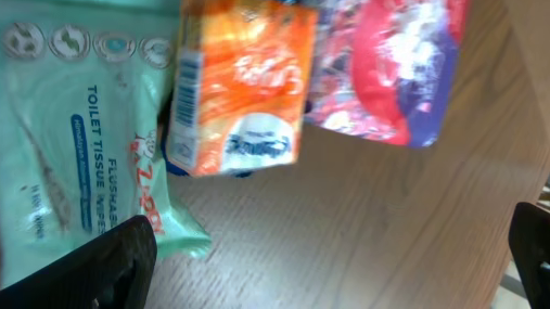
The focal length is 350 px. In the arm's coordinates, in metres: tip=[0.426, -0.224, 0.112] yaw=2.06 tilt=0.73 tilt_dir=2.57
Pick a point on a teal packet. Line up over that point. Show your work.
Teal packet: pixel (77, 38)
Going straight down, the gripper lands at: (185, 157)
Offset right in the picture ~ -0.048 m
Offset up in the picture ~ 0.058 m
Picture right, in the arm's axes = (cos(yaw), sin(yaw)) = (cos(2.06), sin(2.06)) = (-0.470, 0.883)
Picture up, in the arm's axes = (-sin(yaw), cos(yaw)) = (-0.883, -0.470)
Move = offset right * picture right + offset up * picture up = -0.048 * (-0.470, 0.883) + 0.058 * (-0.883, -0.470) = (-0.029, -0.070) m
New position = tip + move = (0.426, -0.224) + (-0.029, -0.070) = (0.397, -0.294) m
Distance to move = sqrt((-0.029)**2 + (-0.070)**2) = 0.076 m
Lined up before moving (within 0.02 m)? 0.076 >= 0.02, so no
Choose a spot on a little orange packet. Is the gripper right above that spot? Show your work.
Little orange packet: pixel (245, 33)
Going straight down, the gripper lands at: (185, 157)
Offset right in the picture ~ 0.004 m
Offset up in the picture ~ 0.061 m
Picture right, in the arm's axes = (cos(yaw), sin(yaw)) = (cos(2.06), sin(2.06)) = (-0.470, 0.883)
Picture up, in the arm's axes = (-sin(yaw), cos(yaw)) = (-0.883, -0.470)
Move = offset right * picture right + offset up * picture up = 0.004 * (-0.470, 0.883) + 0.061 * (-0.883, -0.470) = (-0.056, -0.025) m
New position = tip + move = (0.426, -0.224) + (-0.056, -0.025) = (0.370, -0.249) m
Distance to move = sqrt((-0.056)**2 + (-0.025)**2) = 0.061 m
Lined up (within 0.02 m)? 0.061 >= 0.02, so no
